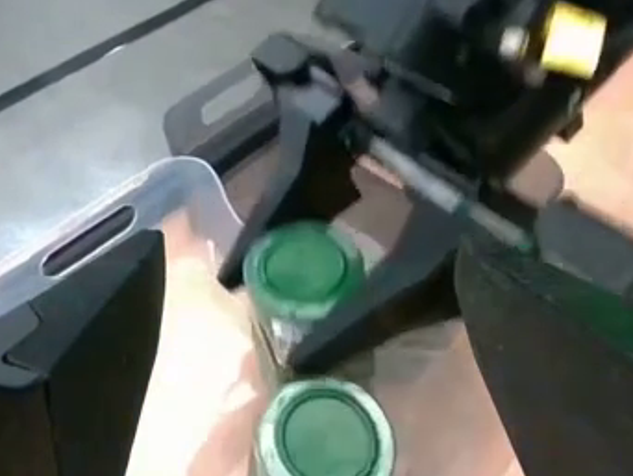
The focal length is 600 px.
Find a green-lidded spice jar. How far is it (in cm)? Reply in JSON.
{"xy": [324, 432], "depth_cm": 19.4}
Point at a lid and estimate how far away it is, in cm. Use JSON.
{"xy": [304, 262], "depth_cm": 23.0}
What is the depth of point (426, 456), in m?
0.297
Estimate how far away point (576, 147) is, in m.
0.450
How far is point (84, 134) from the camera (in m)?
1.645
